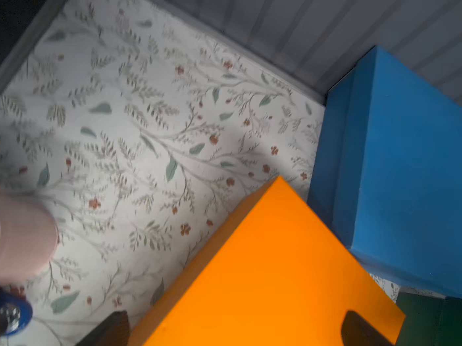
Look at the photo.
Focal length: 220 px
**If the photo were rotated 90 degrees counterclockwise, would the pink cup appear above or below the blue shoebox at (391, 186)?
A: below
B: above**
A: below

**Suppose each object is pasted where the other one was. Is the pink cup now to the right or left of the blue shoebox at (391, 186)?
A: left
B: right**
B: right

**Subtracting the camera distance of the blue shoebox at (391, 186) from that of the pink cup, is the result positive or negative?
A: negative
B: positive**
A: negative

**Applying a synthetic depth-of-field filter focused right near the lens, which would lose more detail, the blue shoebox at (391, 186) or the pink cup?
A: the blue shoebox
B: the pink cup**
A: the blue shoebox

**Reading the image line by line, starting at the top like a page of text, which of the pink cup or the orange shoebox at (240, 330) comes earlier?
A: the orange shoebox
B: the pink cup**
B: the pink cup

